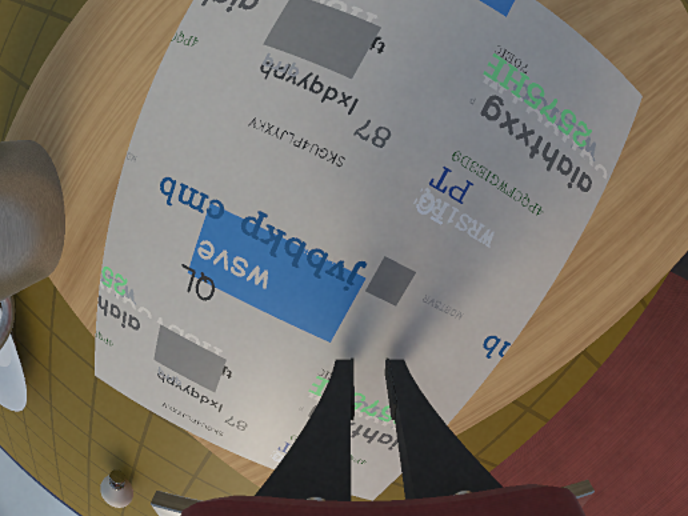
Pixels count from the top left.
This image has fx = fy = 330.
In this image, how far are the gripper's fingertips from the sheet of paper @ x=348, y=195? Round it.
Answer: Something like 3 inches.
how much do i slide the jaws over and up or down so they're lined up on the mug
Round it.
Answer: Approximately 7 inches left and 3 inches up.
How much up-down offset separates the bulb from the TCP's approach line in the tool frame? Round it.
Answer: Moving 5 inches down aligns it.
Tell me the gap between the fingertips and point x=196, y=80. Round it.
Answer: My estimate: 6 inches.
